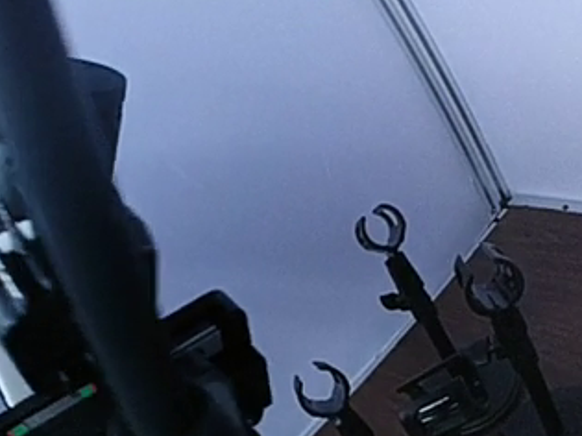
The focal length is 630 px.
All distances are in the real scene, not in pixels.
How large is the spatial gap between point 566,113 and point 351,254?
31.5 cm

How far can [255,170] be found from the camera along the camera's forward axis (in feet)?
2.261

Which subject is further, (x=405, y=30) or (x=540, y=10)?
(x=405, y=30)

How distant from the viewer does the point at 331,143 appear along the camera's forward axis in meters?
0.741

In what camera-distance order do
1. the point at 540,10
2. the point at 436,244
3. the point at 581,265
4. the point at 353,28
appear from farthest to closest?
the point at 436,244 → the point at 353,28 → the point at 581,265 → the point at 540,10

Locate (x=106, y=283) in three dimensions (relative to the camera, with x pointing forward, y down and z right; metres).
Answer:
(0.077, 0.008, -0.023)

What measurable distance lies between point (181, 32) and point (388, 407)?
46.1cm

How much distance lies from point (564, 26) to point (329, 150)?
0.308 m

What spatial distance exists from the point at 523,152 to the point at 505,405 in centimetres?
37.3

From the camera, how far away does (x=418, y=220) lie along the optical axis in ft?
2.692

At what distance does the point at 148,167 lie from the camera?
0.624 metres

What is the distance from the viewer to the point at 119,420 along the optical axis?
9.7cm

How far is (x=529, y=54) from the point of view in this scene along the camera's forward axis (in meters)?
0.684

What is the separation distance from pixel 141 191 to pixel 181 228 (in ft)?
0.196

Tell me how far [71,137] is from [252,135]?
2.046ft

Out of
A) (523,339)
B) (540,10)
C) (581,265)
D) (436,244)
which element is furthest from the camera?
(436,244)

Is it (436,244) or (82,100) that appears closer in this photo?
(82,100)

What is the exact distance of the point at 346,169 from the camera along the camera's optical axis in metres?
0.754

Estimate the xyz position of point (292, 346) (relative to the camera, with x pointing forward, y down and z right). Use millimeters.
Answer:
(729, 151, 3)

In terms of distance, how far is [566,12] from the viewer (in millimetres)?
605

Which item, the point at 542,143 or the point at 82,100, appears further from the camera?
the point at 542,143

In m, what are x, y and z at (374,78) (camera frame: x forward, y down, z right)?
(0.770, -0.174, 0.105)

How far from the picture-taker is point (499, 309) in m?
0.390
